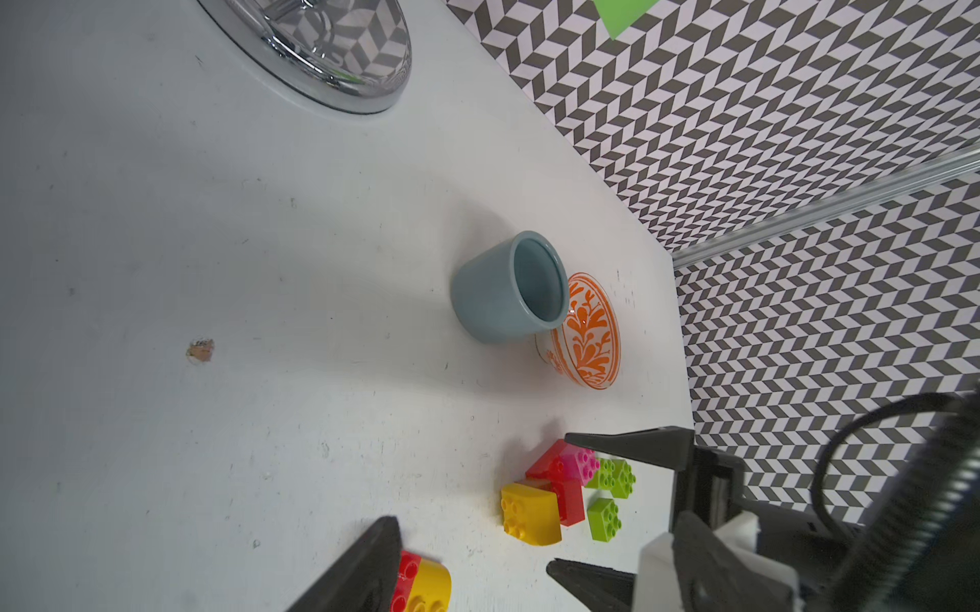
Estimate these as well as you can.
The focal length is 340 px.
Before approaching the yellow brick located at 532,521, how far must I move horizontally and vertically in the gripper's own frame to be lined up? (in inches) 0.3 to the right, then 6.0 down
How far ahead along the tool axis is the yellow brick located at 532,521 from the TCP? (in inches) 4.3
